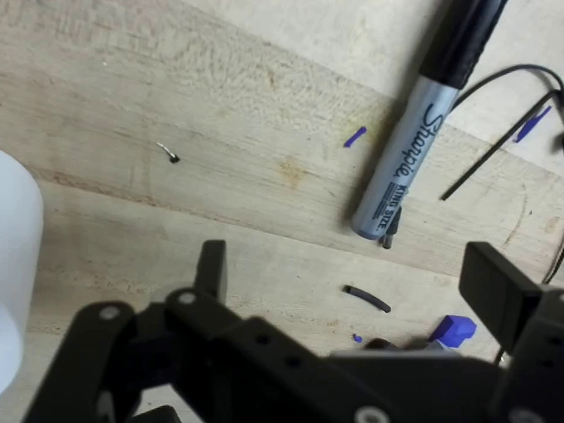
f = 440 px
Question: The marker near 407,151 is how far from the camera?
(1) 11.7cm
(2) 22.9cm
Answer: 2

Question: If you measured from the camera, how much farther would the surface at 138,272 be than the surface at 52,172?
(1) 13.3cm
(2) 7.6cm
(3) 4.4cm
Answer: 3

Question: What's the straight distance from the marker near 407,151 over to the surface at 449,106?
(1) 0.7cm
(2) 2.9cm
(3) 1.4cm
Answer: 2

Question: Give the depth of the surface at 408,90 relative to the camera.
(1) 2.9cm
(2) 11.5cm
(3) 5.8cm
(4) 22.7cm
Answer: 4

